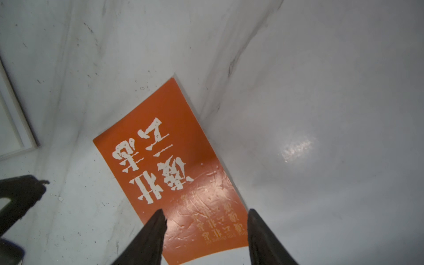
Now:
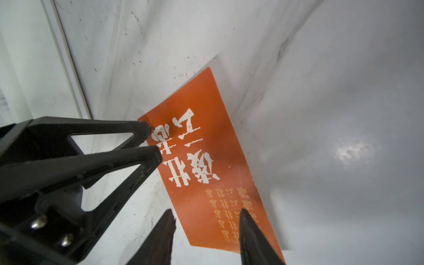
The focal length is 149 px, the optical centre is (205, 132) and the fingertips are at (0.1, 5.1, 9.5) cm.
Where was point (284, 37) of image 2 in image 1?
[232, 57]
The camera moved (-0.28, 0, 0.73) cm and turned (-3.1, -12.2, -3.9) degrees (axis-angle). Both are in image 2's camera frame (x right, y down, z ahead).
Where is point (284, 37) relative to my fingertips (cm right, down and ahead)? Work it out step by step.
Match in image 1: (232, 57)
Lens distortion: small, but non-square pixels can throw off triangulation
Depth ≈ 8.2 cm
Right of the camera ≈ 4.4 cm
Down from the camera ≈ -4.9 cm
From the fingertips = (right, down, depth) - fingertips = (4.4, -4.9, 8.2) - (0.1, 5.1, 9.5) = (4.3, -10.0, -1.3) cm
Would closing now pinch that exact spot? no
